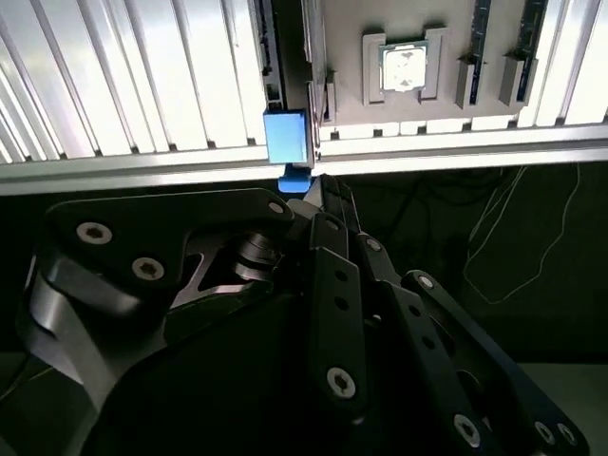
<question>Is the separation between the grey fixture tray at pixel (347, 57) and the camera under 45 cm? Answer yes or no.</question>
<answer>yes</answer>
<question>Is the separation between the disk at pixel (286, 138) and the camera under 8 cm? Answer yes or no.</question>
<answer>no</answer>
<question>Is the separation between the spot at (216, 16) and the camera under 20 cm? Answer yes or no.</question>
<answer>no</answer>
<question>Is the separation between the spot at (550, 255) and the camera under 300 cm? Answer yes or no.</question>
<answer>yes</answer>
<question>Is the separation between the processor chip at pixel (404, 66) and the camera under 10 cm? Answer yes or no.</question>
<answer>no</answer>
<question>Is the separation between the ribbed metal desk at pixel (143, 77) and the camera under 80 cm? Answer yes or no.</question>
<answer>yes</answer>
